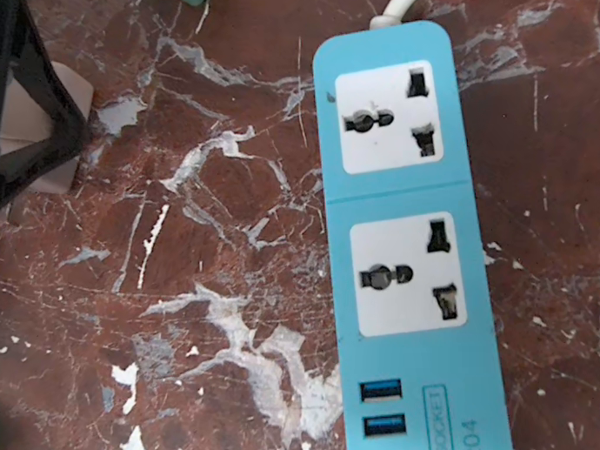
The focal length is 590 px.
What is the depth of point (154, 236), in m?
0.237
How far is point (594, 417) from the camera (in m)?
0.197
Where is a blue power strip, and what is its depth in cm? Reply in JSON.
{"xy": [430, 448], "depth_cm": 17.5}
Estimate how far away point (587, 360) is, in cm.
20.2
